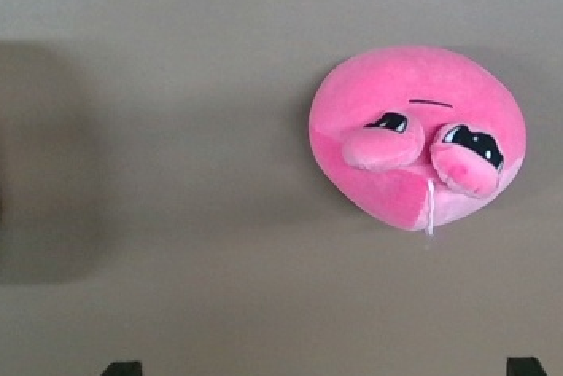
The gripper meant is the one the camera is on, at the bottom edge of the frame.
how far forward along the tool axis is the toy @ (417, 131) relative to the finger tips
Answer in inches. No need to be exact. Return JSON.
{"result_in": 11}
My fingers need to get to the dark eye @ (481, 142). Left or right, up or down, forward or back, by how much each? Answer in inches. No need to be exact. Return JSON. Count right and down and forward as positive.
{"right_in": 4, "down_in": -1, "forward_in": 11}
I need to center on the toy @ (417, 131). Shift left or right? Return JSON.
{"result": "right"}
